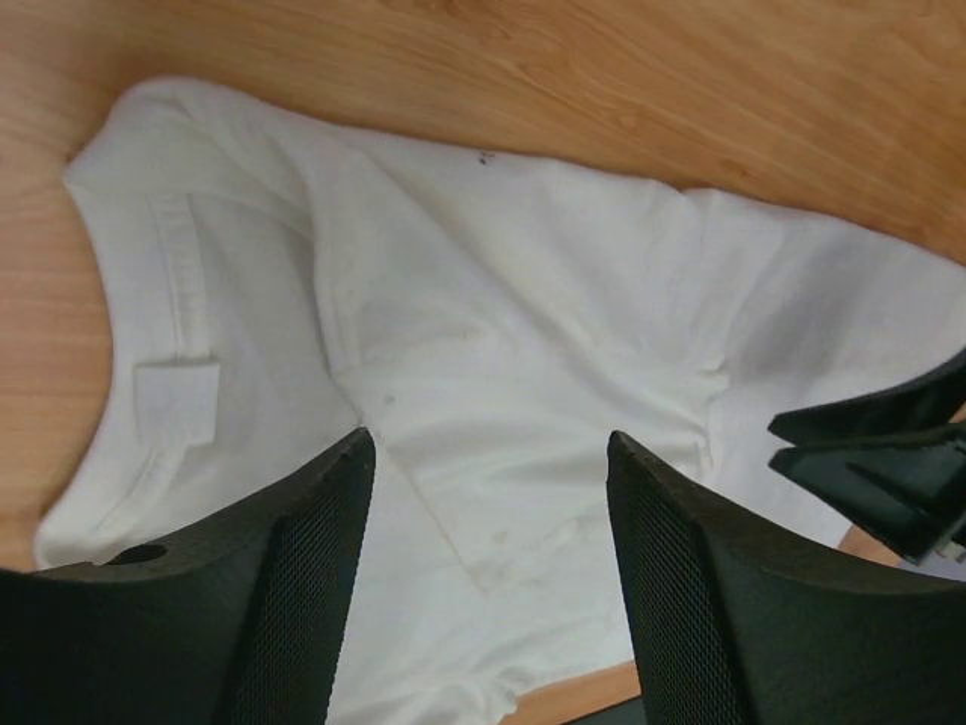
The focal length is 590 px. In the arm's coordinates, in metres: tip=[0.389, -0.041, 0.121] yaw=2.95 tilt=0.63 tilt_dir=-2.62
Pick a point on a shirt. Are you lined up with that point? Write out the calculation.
Shirt: pixel (498, 317)
Going straight down, the gripper lands at: (360, 312)
Offset right in the image ≈ 0.063 m
Offset up in the image ≈ -0.014 m
Image right, in the arm's axes = (cos(yaw), sin(yaw)) = (cos(2.95), sin(2.95)) = (-0.982, 0.190)
Image up, in the arm's axes = (-sin(yaw), cos(yaw)) = (-0.190, -0.982)
Move = offset right · image right + offset up · image up = 0.063 · (-0.982, 0.190) + (-0.014) · (-0.190, -0.982) = (-0.059, 0.026) m
Goal = tip + move = (0.389, -0.041) + (-0.059, 0.026) = (0.330, -0.015) m
Length of the move = √((-0.059)² + 0.026²) = 0.064 m
Lined up (within 0.02 m)? 0.064 ≥ 0.02, so no
